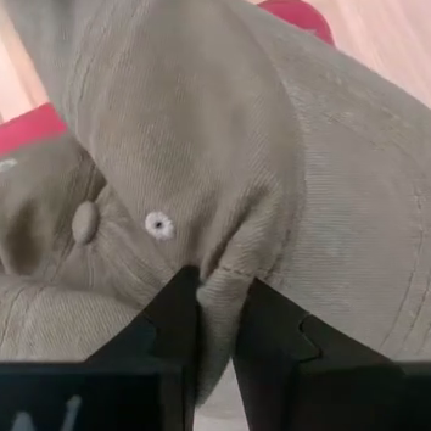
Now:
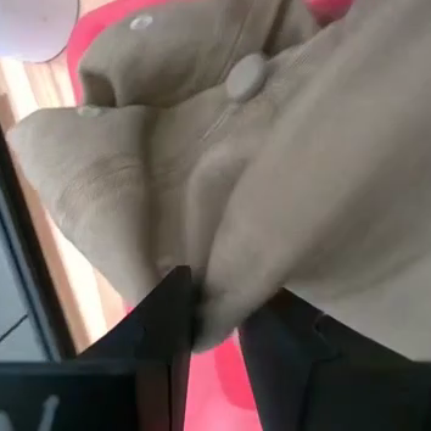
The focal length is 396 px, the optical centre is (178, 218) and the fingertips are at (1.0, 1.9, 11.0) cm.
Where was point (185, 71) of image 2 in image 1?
[49, 206]
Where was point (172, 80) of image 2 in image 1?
[39, 215]
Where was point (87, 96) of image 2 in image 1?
out of view
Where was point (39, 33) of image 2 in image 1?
out of view
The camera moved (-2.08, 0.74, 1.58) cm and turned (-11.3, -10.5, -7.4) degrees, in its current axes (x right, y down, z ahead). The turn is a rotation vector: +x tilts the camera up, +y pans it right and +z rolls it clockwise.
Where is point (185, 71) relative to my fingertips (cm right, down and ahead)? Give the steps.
Same point in image 1: (49, 206)
Lens distortion: small
Without the rotation = (49, 206) rotated by (11.3, 10.5, 7.4) degrees = (131, 117)
Shift in x = 131 - 185 = -54 px
Pixels from centre = 131 - 178 = -47 px
Depth = (focal length * move right - pixels from centre * move ahead) / shift = (396 * (-2.08) - (-47) * 1.58) / (-54) = (-823.68 - (-74.26)) / (-54) = -749.42 / (-54) = 13.9 cm
Right of the camera = (x - centre x) * depth / focal length = (185 - 178) * 13.9 / 396 = 0.2 cm
Down from the camera = (y - centre y) * depth / focal length = (71 - 218) * 13.9 / 396 = -5.2 cm
From the fingertips = (right, down, depth) - fingertips = (0.2, -5.2, 13.9) - (1.0, 1.9, 11.0) = (-0.8, -7.1, 2.9) cm
Would the fingertips close on that exact spot? no
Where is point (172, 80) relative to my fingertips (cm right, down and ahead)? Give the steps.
Same point in image 1: (39, 215)
Lens distortion: small
Without the rotation = (39, 215) rotated by (11.3, 10.5, 7.4) degrees = (121, 125)
Shift in x = 121 - 172 = -51 px
Pixels from centre = 121 - 178 = -57 px
Depth = (focal length * move right - pixels from centre * move ahead) / shift = (396 * (-2.08) - (-57) * 1.58) / (-51) = (-823.68 - (-90.06)) / (-51) = -733.62 / (-51) = 14.4 cm
Right of the camera = (x - centre x) * depth / focal length = (172 - 178) * 14.4 / 396 = -0.2 cm
Down from the camera = (y - centre y) * depth / focal length = (80 - 218) * 14.4 / 396 = -5.0 cm
From the fingertips = (right, down, depth) - fingertips = (-0.2, -5.0, 14.4) - (1.0, 1.9, 11.0) = (-1.2, -6.9, 3.4) cm
Would the fingertips close on that exact spot? no
